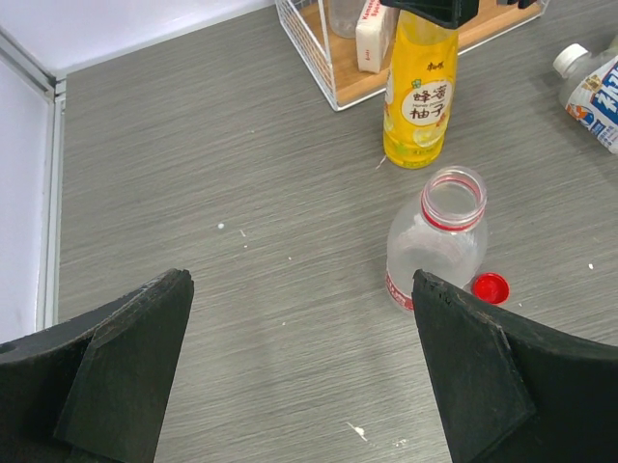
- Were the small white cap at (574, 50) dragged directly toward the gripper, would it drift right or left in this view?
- Left.
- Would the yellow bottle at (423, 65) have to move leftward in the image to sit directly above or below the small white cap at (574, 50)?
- No.
